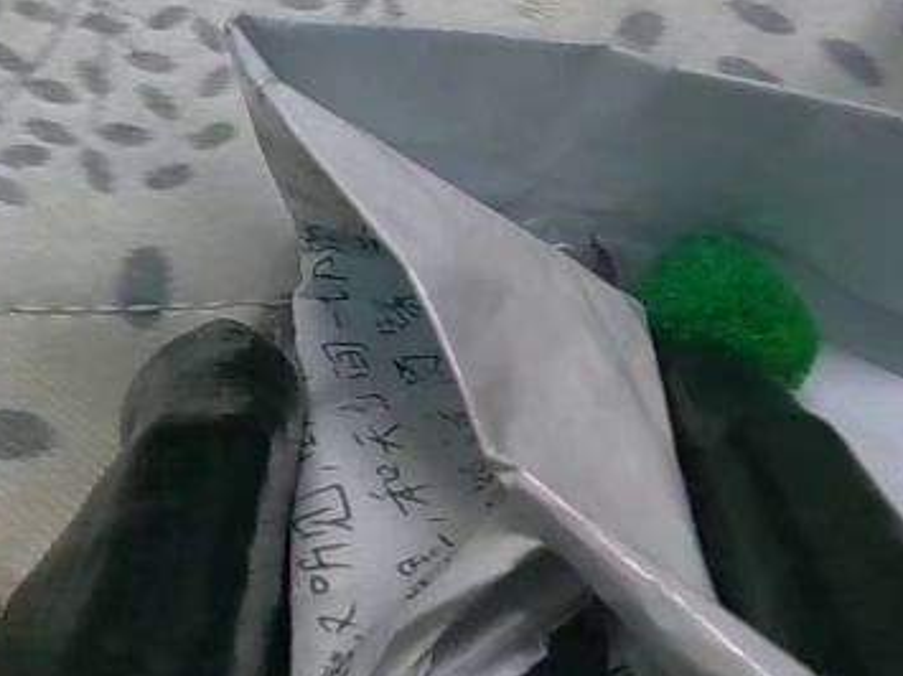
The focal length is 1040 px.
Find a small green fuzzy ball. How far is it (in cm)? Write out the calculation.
Location: (713, 290)
Edge pixels: (650, 269), (817, 333)
Size in pixels = sqrt((817 - 650)**2 + (333 - 269)**2) = 179 px
Real size ~ 1.9 cm
Distance = focal length * real size / size in pixels = 1040 * 1.9 / 179 = 11.0 cm
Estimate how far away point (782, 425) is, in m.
0.083
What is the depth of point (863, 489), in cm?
7.4
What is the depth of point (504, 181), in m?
0.117
